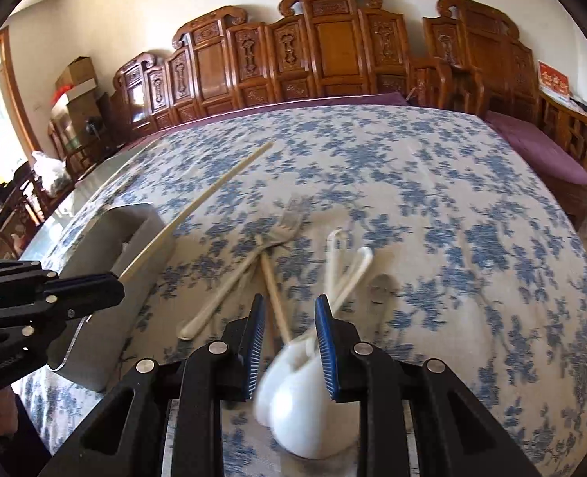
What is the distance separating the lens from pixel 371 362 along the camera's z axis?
0.231 ft

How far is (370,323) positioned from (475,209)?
185 millimetres

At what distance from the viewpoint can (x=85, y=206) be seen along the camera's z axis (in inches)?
17.72

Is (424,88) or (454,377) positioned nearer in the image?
(454,377)

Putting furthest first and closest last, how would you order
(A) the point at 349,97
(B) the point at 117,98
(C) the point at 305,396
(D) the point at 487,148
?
(B) the point at 117,98
(A) the point at 349,97
(D) the point at 487,148
(C) the point at 305,396

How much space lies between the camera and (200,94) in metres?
1.183

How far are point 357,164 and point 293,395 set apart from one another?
0.938ft

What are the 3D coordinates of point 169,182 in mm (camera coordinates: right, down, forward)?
(-220, -100, 381)

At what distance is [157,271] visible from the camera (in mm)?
225

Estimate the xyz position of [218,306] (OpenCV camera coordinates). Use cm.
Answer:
(-6.3, 5.7, 19.0)

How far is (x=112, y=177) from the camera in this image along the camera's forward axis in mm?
532

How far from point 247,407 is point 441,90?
30.34 inches

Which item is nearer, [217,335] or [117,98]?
[217,335]

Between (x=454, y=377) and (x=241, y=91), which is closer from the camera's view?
(x=454, y=377)

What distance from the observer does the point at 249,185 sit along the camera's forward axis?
317mm

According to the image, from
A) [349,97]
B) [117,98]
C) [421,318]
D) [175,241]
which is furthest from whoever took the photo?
[117,98]

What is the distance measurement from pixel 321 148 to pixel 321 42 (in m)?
0.981

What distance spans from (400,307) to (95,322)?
247mm

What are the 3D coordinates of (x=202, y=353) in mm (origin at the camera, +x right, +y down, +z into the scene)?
(-31, 39, 72)

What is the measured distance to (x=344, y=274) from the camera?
19.1cm

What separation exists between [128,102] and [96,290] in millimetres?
1972

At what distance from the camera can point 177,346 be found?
16.7cm

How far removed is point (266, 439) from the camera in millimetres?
111
